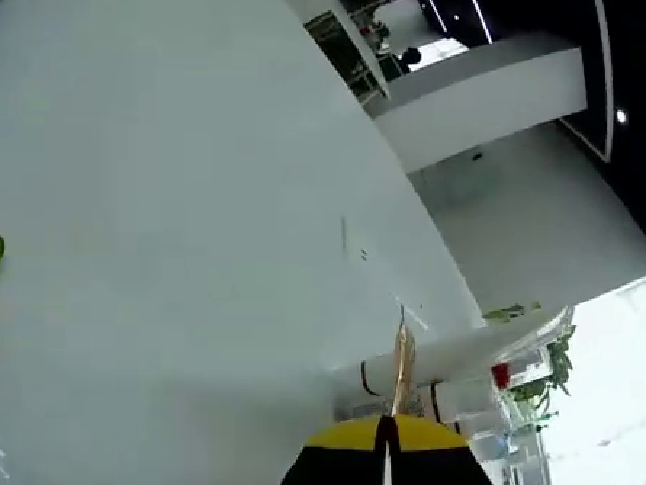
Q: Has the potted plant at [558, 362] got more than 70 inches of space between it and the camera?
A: No.
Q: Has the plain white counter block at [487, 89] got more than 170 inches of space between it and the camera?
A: No.
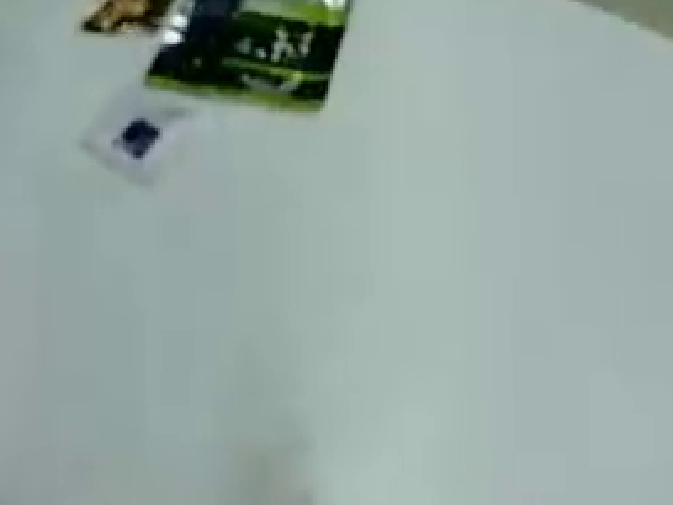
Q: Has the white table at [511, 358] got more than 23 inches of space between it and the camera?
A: No.
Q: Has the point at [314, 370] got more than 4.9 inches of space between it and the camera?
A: Yes.
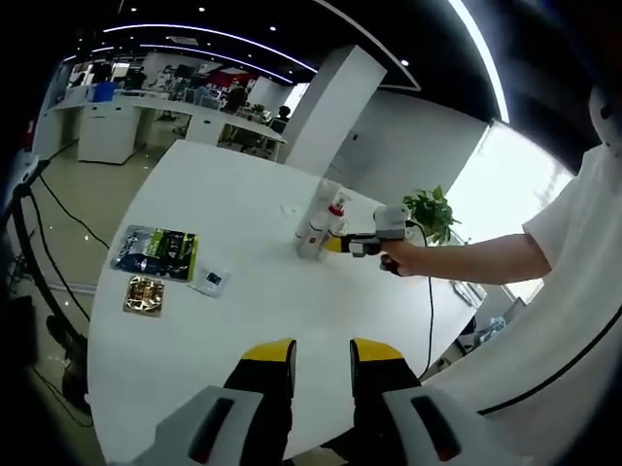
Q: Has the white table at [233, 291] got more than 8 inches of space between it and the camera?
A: Yes.
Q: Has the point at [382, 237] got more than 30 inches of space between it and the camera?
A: No.
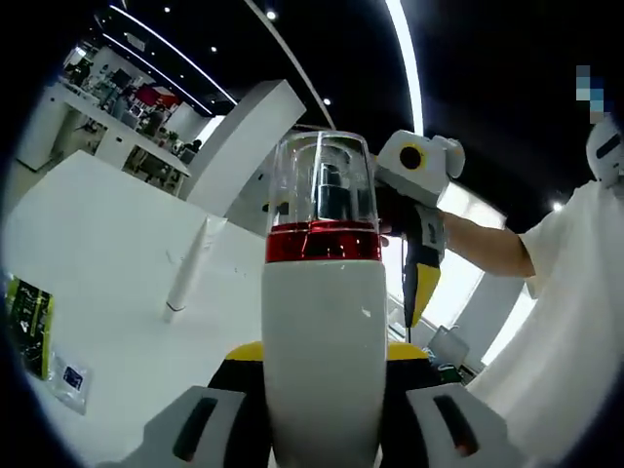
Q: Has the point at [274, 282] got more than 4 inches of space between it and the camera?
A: No.
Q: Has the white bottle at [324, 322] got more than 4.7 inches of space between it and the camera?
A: No.
